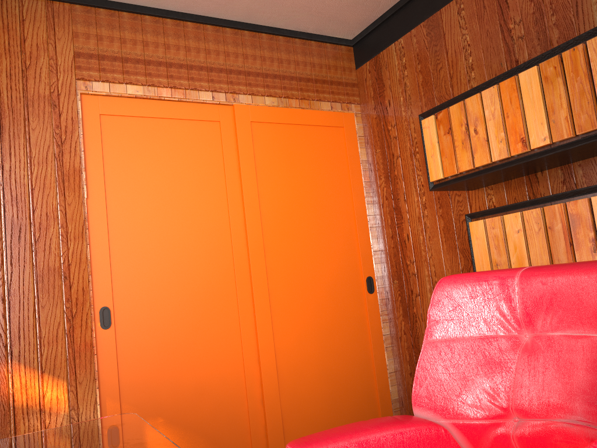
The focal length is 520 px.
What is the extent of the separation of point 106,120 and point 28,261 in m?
0.82

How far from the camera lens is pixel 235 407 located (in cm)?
281

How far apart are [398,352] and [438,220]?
917mm

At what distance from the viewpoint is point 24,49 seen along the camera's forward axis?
2.52 meters

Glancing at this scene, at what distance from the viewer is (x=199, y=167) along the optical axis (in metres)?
2.92

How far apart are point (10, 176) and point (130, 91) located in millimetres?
745

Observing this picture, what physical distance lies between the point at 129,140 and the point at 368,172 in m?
1.54

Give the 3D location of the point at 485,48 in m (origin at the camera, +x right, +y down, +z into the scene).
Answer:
(0.94, -0.88, 2.58)

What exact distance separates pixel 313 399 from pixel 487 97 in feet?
6.22

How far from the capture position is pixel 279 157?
10.3 feet

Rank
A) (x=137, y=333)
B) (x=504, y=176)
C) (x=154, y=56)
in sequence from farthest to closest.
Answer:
(x=154, y=56), (x=137, y=333), (x=504, y=176)

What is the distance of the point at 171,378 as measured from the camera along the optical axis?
8.75 ft

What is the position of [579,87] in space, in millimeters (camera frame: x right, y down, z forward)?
(1002, -488, 1846)

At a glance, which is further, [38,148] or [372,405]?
[372,405]

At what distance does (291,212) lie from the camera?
3.13 m

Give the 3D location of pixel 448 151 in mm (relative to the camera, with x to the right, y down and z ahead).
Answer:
(695, -337, 2402)

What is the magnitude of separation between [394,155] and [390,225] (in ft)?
1.44

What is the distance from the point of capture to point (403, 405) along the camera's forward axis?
3239mm

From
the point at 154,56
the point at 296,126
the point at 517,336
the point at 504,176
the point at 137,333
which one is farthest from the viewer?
the point at 296,126

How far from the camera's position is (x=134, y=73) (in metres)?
2.77

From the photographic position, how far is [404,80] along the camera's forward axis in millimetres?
3105

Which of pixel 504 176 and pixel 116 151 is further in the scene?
pixel 116 151

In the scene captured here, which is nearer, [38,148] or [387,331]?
[38,148]
